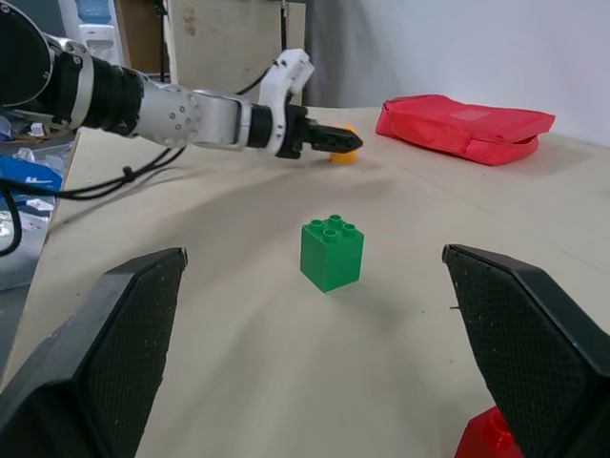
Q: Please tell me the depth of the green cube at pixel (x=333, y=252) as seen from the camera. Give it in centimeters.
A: 24.6 cm
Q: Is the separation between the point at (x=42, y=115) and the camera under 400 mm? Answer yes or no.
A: Yes
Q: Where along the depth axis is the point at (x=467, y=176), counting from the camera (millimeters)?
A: 476 mm
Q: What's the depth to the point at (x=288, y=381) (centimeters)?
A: 19.0 cm
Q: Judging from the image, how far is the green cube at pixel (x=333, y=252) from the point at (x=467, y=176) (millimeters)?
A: 310 mm
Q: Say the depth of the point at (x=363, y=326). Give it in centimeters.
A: 22.9 cm
